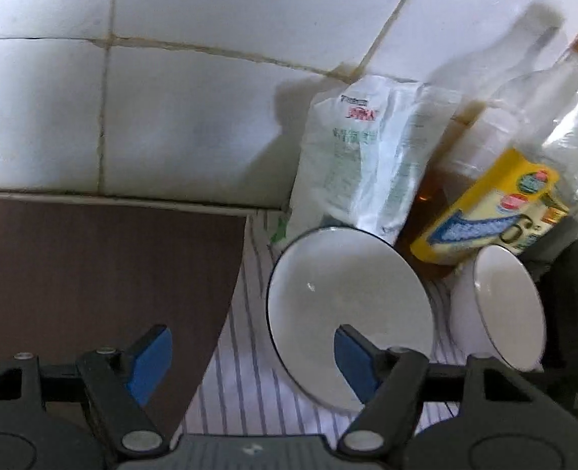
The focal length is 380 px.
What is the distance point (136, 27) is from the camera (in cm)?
16.9

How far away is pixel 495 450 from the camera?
0.178 feet

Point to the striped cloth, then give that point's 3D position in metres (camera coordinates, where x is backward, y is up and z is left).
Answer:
(246, 397), at (-0.226, -0.104, 0.025)

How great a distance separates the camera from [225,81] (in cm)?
21.4

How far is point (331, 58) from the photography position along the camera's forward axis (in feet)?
0.698

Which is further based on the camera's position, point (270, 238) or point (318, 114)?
point (270, 238)

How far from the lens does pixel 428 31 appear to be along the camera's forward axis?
20.1 centimetres

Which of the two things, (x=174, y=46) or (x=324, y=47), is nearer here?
(x=174, y=46)

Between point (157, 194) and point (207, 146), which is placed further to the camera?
point (157, 194)

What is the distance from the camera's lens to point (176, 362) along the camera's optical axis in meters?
0.222

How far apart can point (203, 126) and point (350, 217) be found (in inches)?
4.59

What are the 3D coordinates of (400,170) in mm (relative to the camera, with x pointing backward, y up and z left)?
(-269, 47, -82)

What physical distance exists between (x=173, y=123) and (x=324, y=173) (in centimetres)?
10.5

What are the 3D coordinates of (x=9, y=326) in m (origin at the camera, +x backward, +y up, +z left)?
(-0.185, -0.057, 0.173)

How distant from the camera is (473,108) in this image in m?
0.260

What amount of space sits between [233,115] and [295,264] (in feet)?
0.340

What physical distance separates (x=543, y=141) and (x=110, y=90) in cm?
29.5

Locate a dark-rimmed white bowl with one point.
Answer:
(349, 315)

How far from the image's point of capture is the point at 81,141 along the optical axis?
8.77 inches
